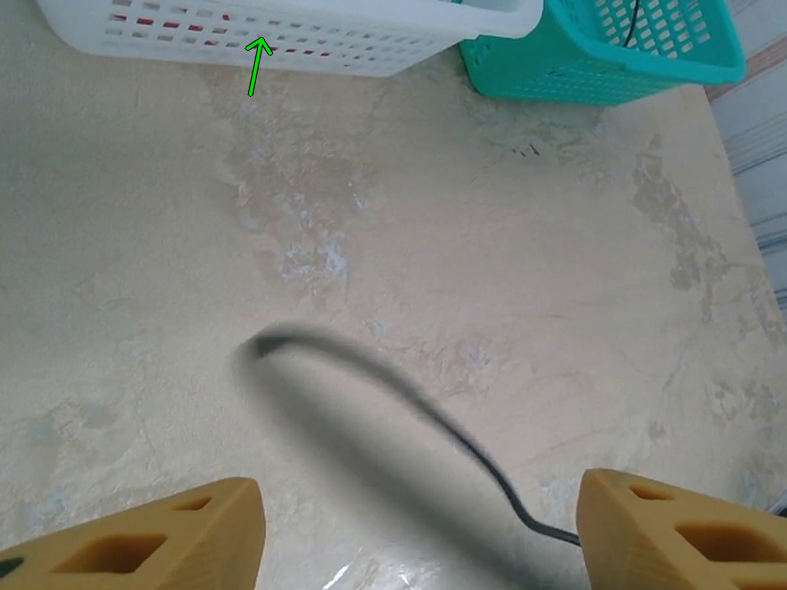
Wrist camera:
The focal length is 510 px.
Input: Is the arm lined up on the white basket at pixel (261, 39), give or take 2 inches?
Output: No.
